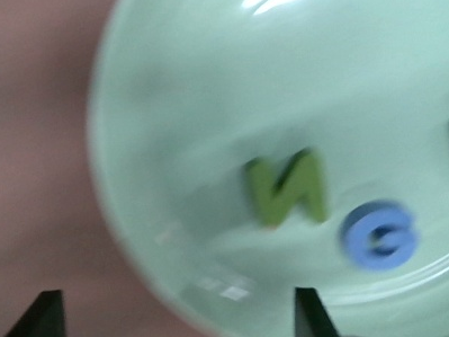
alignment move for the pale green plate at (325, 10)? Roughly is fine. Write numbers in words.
six centimetres to the right, eleven centimetres up
